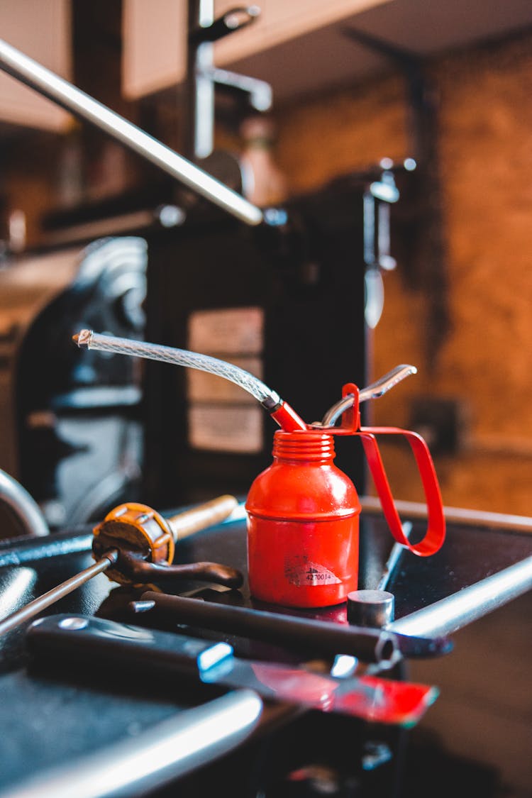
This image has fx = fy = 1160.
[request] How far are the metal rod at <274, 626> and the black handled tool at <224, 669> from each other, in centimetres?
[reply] 5.3 centimetres
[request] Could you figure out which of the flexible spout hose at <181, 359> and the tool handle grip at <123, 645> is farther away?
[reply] the flexible spout hose
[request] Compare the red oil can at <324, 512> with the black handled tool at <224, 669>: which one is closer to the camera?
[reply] the black handled tool
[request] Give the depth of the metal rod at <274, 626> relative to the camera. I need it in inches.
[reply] 25.5 inches
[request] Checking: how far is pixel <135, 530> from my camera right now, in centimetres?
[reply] 75.2 centimetres
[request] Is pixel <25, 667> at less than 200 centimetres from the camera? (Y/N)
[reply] Y
